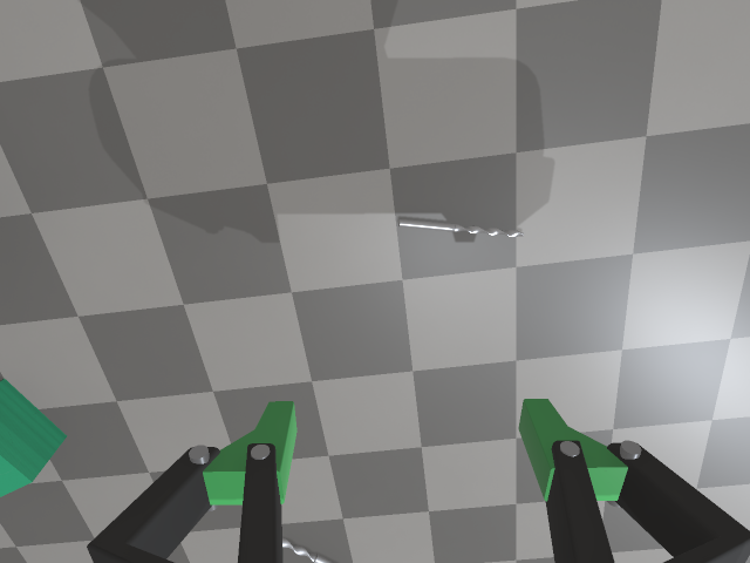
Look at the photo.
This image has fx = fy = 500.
range to the surface at (747, 70) from gripper tips (centimetres) ... 16.7
range to the drill bit at (456, 228) from gripper tips (centimetres) ... 8.3
range to the drill bit at (305, 553) from gripper tips (centimetres) ... 18.7
range to the surface at (477, 346) from gripper tips (centimetres) ... 8.8
range to the surface at (442, 221) from gripper tips (centimetres) ... 8.4
